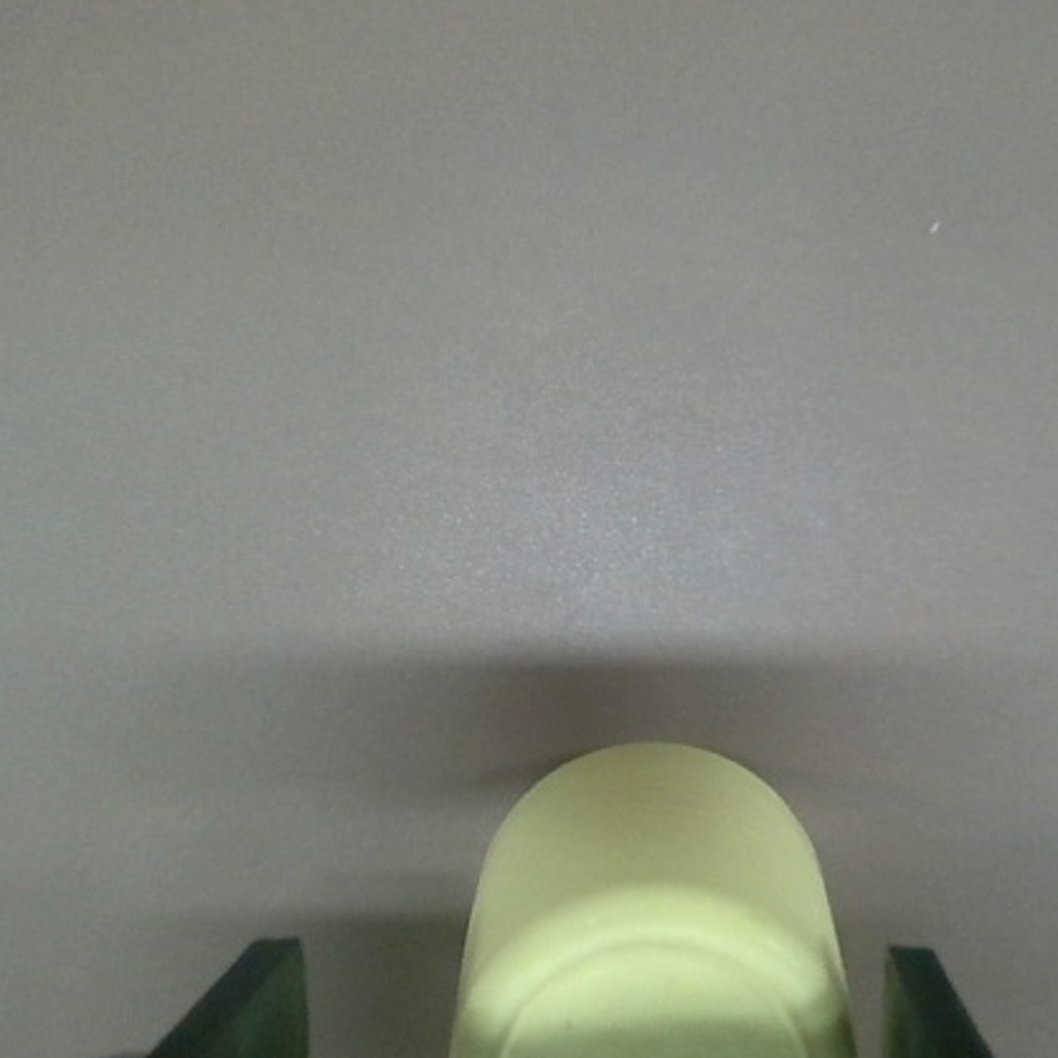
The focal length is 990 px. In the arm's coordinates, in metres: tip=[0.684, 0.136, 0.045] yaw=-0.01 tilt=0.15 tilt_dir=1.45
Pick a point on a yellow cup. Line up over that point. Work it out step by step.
Yellow cup: pixel (653, 1054)
Spot straight below the gripper: (604, 970)
Offset right in the image ≈ 0.008 m
Offset up in the image ≈ 0.000 m
Image right, in the arm's axes = (cos(yaw), sin(yaw)) = (cos(-0.01), sin(-0.01)) = (1.000, -0.010)
Image up, in the arm's axes = (-sin(yaw), cos(yaw)) = (0.010, 1.000)
Move = offset right × image right + offset up × image up = 0.008 × (1.000, -0.010) + 0.000 × (0.010, 1.000) = (0.008, 0.000) m
Goal = tip + move = (0.684, 0.136) + (0.008, 0.000) = (0.692, 0.136) m
Distance to move = √(0.008² + 0.000²) = 0.008 m
Lined up before moving (within 0.02 m)? 0.008 < 0.02, so yes
